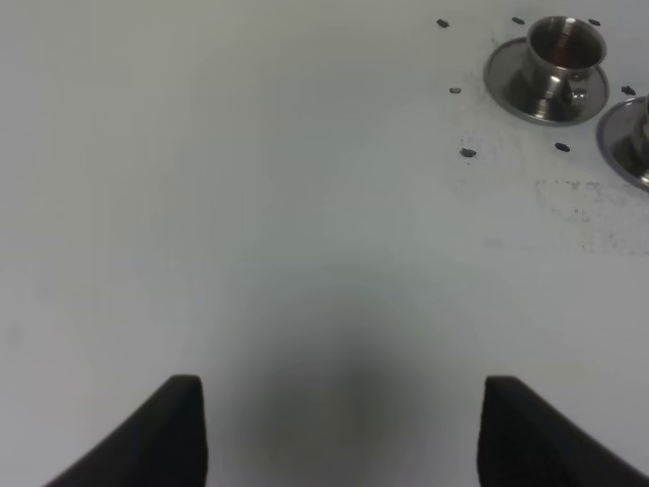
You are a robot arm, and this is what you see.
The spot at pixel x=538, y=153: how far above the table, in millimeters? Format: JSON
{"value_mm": 0}
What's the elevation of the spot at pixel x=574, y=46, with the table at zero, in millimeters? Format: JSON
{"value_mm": 35}
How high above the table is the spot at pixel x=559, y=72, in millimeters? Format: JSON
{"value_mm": 36}
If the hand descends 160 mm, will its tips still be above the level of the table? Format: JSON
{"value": true}
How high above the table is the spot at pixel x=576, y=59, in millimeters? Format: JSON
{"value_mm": 32}
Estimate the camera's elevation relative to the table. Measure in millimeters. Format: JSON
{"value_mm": 327}
